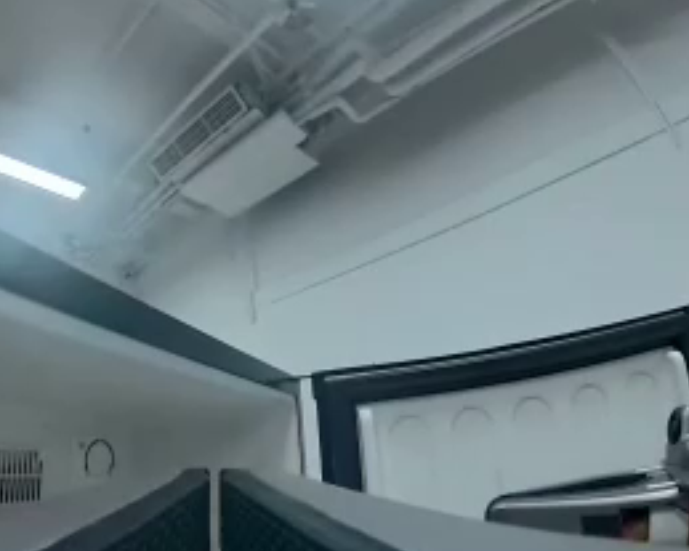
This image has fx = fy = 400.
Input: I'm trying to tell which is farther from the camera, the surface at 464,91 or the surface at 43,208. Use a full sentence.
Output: In terms of distance to the camera, between the surface at 464,91 and the surface at 43,208 the larger belongs to the surface at 43,208.
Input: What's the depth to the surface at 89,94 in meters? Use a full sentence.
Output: The camera sees the surface at 89,94 at a depth of 2.29 m.
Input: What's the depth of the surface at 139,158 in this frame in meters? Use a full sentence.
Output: As far as I can tell, the surface at 139,158 is 2.45 m from the camera.
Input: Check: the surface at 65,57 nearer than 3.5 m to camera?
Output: Yes.
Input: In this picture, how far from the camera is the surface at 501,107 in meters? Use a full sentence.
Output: The z-distance from the camera to the surface at 501,107 is 2.33 m.
